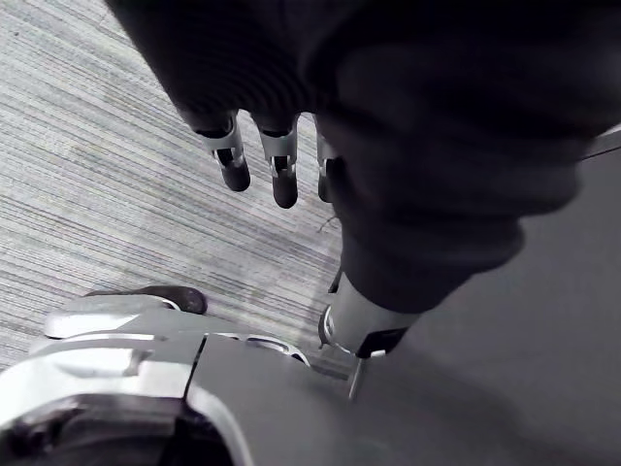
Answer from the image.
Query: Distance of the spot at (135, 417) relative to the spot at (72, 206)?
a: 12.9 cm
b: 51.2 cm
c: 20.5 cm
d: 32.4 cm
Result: b
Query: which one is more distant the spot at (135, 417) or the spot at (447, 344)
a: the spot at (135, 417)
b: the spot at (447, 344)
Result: b
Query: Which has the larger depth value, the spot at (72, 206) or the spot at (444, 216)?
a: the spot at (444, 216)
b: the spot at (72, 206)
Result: b
